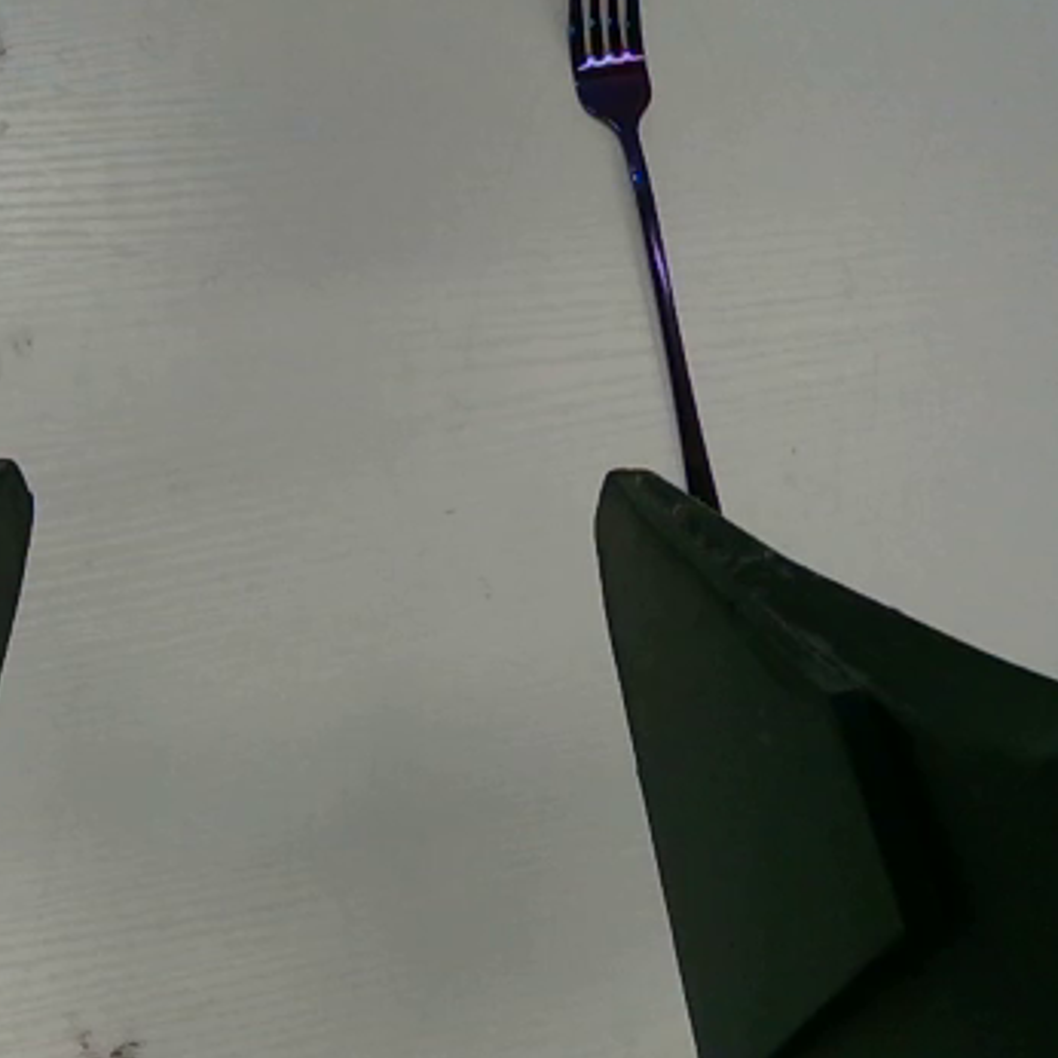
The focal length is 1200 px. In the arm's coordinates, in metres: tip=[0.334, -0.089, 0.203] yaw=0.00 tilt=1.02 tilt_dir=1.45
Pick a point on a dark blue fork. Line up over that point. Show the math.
Dark blue fork: at (625, 123)
Going straight down, the gripper lands at: (202, 502)
Gap right in the image ≈ 0.122 m
Gap up in the image ≈ 0.114 m
Image right, in the arm's axes = (cos(yaw), sin(yaw)) = (cos(0.00), sin(0.00)) = (1.000, 0.000)
Image up, in the arm's axes = (-sin(yaw), cos(yaw)) = (0.000, 1.000)
Move = gap right · image right + gap up · image up = 0.122 · (1.000, 0.000) + 0.114 · (0.000, 1.000) = (0.122, 0.114) m
New position = tip + move = (0.334, -0.089) + (0.122, 0.114) = (0.456, 0.025) m
Length of the move = √(0.122² + 0.114²) = 0.167 m
Lined up already (within 0.02 m)? 0.167 ≥ 0.02, so no
